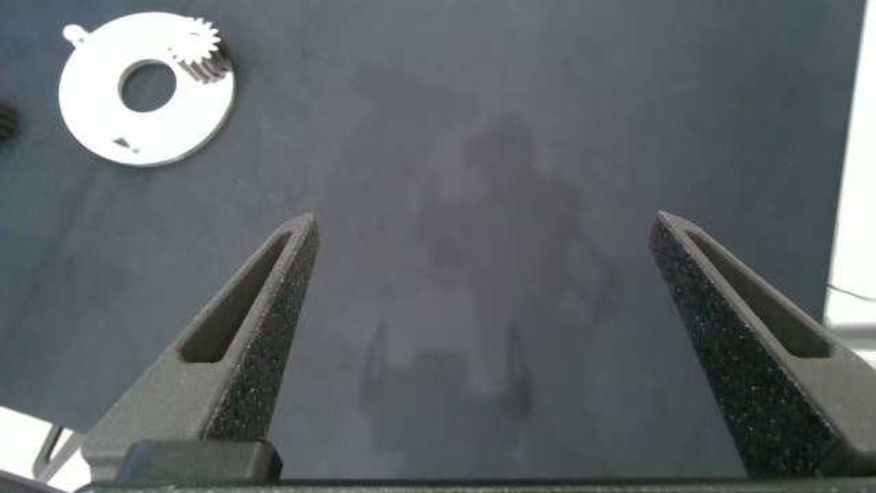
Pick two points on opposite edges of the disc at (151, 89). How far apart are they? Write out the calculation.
Physical size ~ 14.4 cm
Edges: (59, 89), (234, 89)
Size in the image = 234 - 59 = 175 px
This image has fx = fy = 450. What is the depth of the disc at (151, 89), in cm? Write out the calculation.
Distance from the camera = focal length * physical size / size in the image = 450 * 14.4 / 175 = 37.0 cm
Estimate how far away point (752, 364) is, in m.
0.08
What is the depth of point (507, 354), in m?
0.35
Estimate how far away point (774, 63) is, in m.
0.40
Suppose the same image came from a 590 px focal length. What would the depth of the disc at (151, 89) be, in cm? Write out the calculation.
Distance from the camera = focal length * physical size / size in the image = 590 * 14.4 / 175 = 48.5 cm
